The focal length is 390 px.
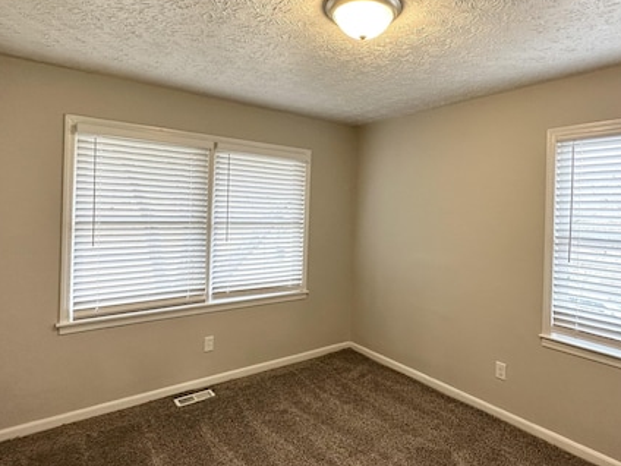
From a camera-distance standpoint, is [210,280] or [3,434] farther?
[210,280]

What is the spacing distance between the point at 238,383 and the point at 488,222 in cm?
251

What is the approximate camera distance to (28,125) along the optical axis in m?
2.64

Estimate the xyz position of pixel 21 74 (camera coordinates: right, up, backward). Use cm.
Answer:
(-186, 104, -260)

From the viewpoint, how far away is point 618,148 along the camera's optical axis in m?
2.22

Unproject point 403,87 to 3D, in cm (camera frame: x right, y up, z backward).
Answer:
(72, 112, -285)

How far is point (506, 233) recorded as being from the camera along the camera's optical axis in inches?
112

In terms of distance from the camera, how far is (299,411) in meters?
3.03

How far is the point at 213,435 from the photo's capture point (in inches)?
107

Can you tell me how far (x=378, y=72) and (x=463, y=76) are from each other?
0.60 metres

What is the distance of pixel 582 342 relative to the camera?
2.45 metres

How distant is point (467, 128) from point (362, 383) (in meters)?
2.39

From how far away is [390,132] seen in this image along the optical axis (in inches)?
150

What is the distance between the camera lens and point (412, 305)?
11.9 feet

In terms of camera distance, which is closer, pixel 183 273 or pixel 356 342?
pixel 183 273

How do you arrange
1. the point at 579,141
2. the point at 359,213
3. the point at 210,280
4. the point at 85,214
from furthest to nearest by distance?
the point at 359,213 > the point at 210,280 > the point at 85,214 > the point at 579,141

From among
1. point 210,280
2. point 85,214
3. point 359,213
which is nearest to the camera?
point 85,214

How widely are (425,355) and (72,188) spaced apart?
3.12 m

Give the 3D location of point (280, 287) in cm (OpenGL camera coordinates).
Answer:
(-28, -53, -386)

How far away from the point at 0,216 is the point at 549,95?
3724mm

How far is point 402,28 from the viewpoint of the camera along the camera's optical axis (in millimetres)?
1922

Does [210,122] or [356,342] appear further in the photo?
[356,342]

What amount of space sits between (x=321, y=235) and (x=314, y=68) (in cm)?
191
